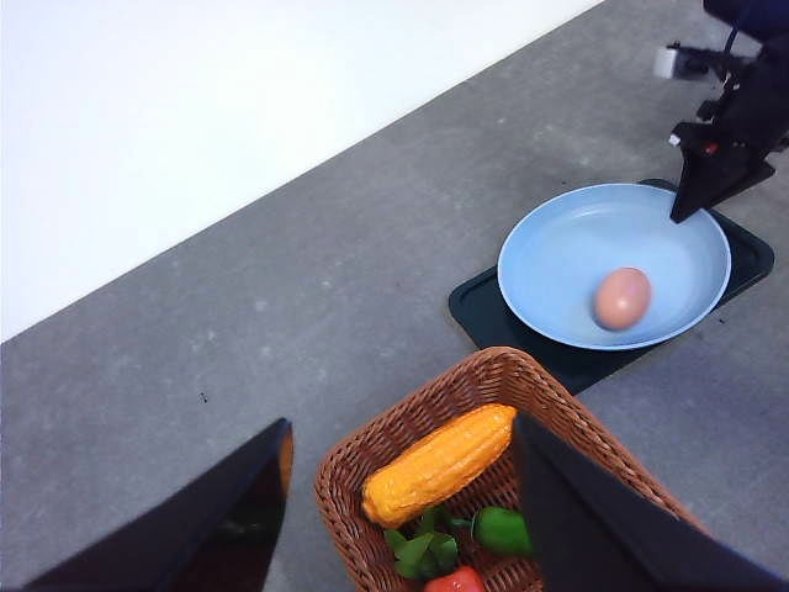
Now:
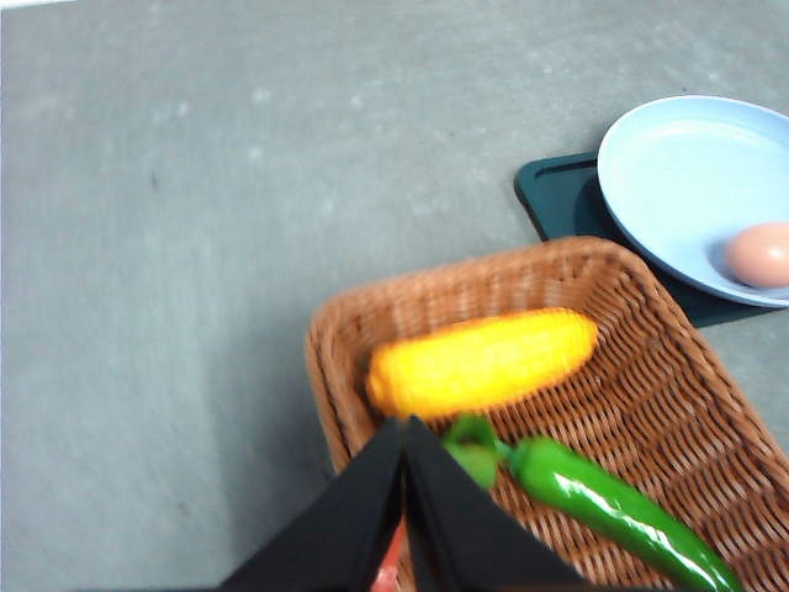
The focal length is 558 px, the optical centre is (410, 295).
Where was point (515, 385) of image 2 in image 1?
[464, 474]
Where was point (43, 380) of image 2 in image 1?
hidden
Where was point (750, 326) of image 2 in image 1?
[644, 363]
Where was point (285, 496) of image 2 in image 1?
out of view
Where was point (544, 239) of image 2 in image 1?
[475, 348]
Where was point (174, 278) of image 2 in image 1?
hidden
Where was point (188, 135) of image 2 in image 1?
[218, 353]
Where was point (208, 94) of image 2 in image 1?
[225, 317]
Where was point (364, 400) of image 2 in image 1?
[363, 519]
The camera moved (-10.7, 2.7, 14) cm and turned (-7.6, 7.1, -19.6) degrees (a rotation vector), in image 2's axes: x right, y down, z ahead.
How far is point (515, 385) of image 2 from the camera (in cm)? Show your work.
Match in image 1: (464, 474)
Lens distortion: small
Without the rotation = (464, 474) rotated by (7.6, -7.1, 19.6) degrees = (346, 393)
Disparity in x = 346 - 515 = -169 px
Pixels from centre = 346 - 410 = -64 px
Depth = (focal length * move right - pixels from centre * move ahead) / disparity = (558 * (-10.7) - (-64) * 14) / (-169) = (-5970.6 - (-896)) / (-169) = -5074.6 / (-169) = 30.0 cm
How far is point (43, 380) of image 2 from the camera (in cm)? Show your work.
Match in image 1: hidden, so can't triangulate
Estimated depth: about 33.3 cm
